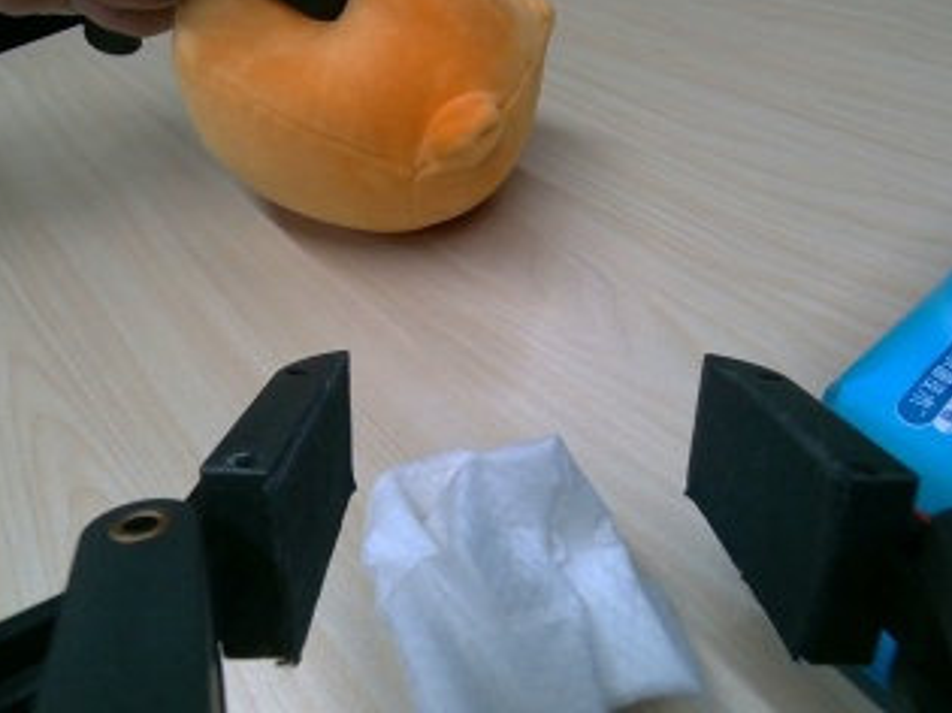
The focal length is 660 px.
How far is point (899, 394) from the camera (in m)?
0.12
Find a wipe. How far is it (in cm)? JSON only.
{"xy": [533, 626], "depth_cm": 12.7}
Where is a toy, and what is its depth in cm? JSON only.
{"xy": [364, 110], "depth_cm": 22.1}
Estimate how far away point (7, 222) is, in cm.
32.8
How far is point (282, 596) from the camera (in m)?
0.07
